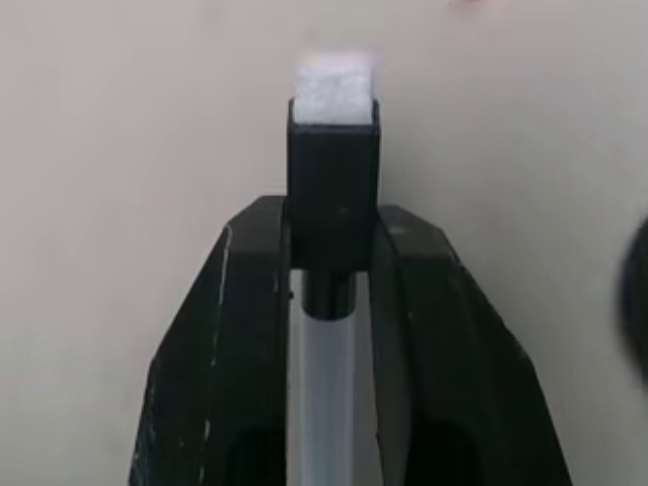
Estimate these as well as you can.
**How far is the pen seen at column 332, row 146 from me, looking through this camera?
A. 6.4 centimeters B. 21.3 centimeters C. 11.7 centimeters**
C.

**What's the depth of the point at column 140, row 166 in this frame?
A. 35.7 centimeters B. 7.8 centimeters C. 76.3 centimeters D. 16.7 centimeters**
D.

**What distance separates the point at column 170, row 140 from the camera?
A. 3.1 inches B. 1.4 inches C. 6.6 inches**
C.

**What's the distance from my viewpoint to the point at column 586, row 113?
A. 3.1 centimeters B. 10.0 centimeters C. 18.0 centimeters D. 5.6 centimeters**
C.

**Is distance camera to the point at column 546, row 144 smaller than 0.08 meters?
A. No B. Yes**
A.

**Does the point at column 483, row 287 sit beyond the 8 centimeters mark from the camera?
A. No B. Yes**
B.

